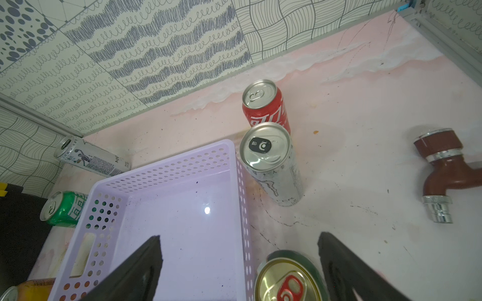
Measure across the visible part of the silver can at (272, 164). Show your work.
True size ≈ 4.9 cm
Edge pixels: (248, 171), (295, 159)
Apparent size = √((295 − 248)² + (171 − 159)²) = 49 px
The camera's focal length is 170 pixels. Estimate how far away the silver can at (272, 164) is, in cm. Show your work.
Depth = focal length × true size ÷ apparent size = 170 × 4.9 ÷ 49 = 17.0 cm
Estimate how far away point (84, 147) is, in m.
0.380
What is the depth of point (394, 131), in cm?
26.6
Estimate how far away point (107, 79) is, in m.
0.528
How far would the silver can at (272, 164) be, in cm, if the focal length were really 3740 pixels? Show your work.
Depth = focal length × true size ÷ apparent size = 3740 × 4.9 ÷ 49 = 374.0 cm
